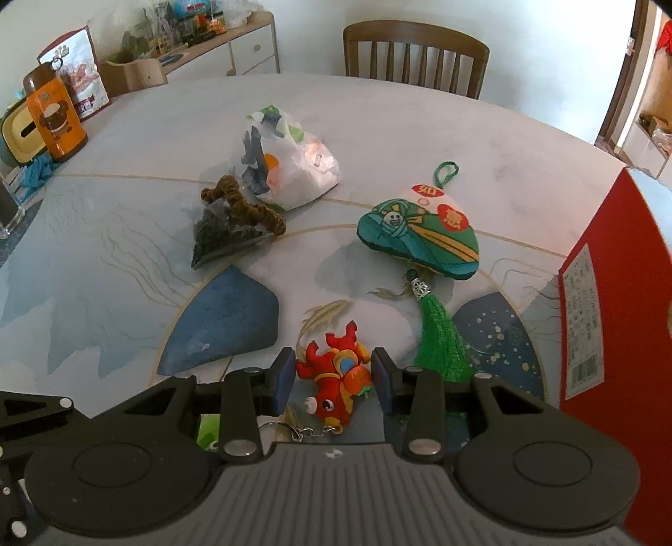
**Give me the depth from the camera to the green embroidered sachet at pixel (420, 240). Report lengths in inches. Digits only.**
7.4

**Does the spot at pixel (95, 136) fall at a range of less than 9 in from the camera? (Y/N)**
N

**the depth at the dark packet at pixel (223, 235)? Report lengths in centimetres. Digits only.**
20.7

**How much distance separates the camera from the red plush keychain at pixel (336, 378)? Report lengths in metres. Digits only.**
0.134

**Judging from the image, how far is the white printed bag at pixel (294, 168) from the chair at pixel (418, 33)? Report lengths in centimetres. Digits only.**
88.1

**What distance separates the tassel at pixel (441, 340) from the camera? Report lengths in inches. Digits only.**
6.9

